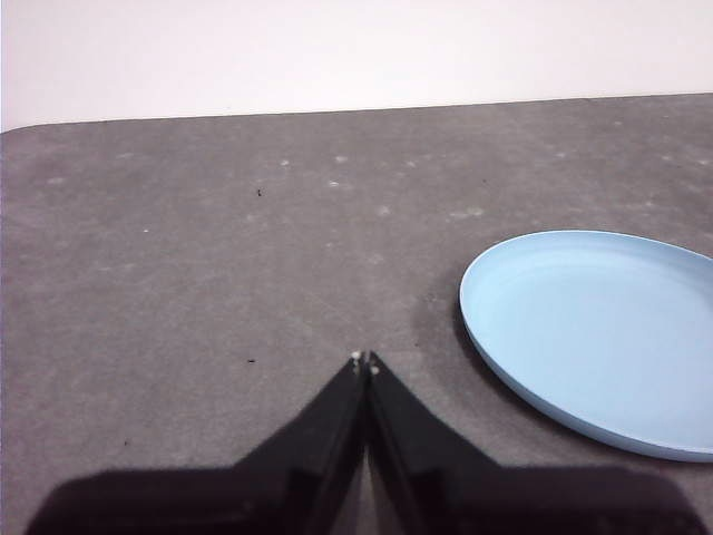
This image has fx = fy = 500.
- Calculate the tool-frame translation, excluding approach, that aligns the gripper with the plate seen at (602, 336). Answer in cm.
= right: 15.0, then down: 8.1
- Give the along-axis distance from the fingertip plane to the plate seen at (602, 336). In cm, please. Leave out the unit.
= 17.2
